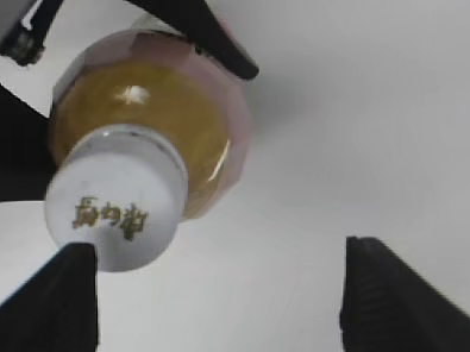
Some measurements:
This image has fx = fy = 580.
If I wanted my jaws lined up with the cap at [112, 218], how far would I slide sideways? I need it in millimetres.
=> 24 mm left
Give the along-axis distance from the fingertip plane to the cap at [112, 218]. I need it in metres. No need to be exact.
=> 0.01 m
